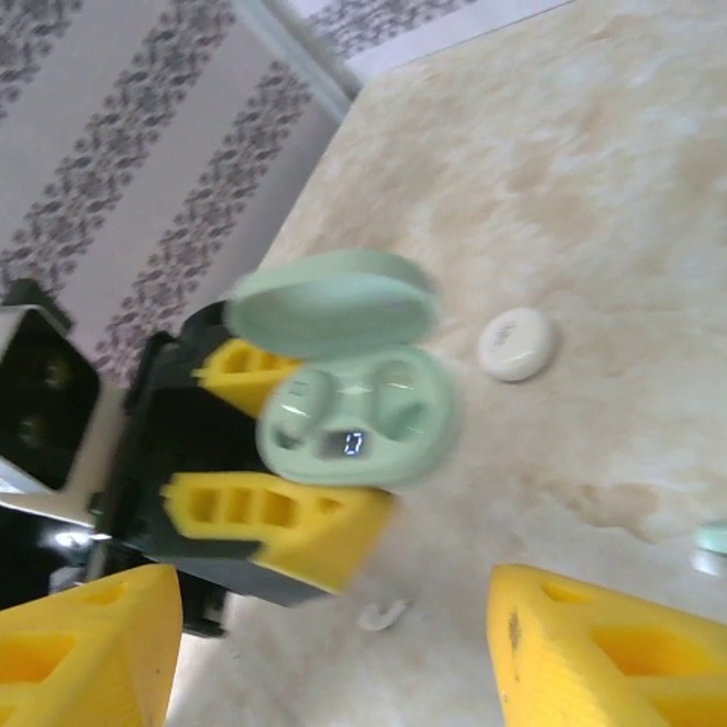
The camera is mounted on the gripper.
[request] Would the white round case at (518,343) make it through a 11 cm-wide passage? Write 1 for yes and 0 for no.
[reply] 1
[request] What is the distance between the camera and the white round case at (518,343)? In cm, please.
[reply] 36.6
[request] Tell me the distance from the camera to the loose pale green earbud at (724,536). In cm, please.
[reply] 25.5
